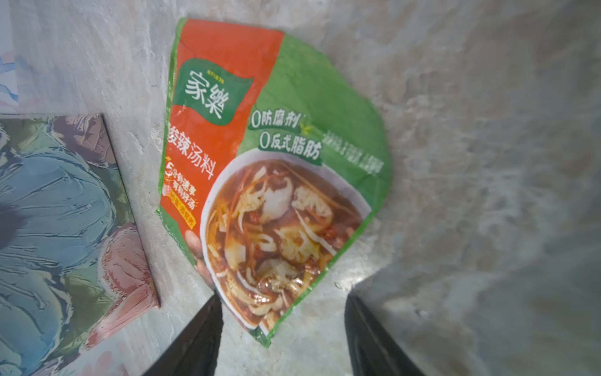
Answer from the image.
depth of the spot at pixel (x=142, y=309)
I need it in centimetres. approximately 22.0 centimetres
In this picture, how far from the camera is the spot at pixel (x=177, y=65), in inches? approximately 4.4 inches
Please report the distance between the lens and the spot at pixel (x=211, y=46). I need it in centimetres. approximately 9.9 centimetres
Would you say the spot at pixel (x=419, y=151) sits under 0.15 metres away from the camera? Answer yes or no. yes
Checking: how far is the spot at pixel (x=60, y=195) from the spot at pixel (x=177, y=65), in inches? approximately 5.9 inches
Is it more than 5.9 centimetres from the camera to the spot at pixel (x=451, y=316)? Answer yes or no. yes
